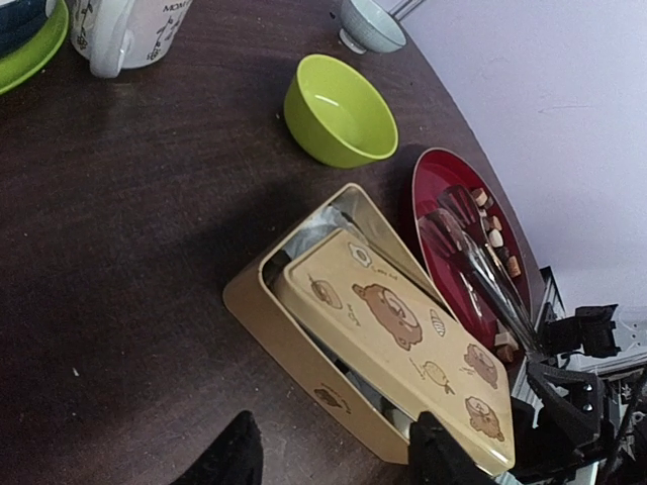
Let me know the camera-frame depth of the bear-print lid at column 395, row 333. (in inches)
7.6
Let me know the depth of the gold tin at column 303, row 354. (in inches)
7.1
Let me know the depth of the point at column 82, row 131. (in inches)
6.6
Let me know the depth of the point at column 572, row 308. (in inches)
25.8
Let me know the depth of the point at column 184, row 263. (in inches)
7.5
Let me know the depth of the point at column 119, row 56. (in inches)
5.8
